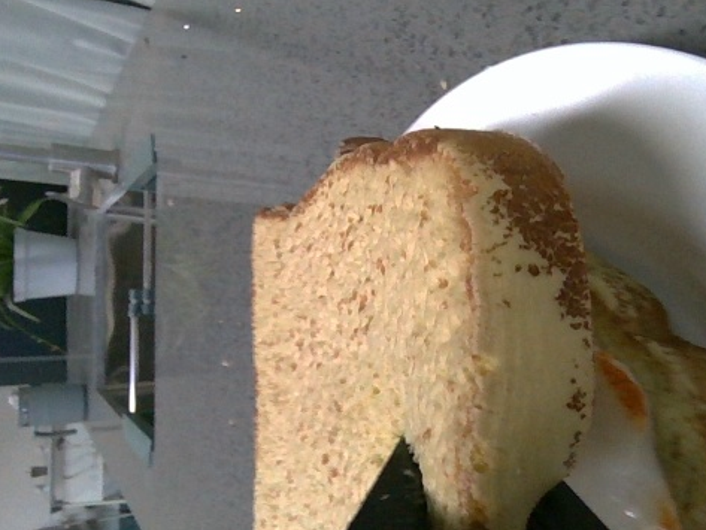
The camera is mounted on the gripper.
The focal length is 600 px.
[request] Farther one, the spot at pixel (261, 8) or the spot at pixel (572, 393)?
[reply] The spot at pixel (261, 8).
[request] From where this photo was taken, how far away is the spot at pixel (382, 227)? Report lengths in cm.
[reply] 10.9 cm.
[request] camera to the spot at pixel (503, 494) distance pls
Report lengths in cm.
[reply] 7.0 cm.
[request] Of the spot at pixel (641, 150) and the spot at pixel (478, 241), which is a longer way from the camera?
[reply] The spot at pixel (641, 150).
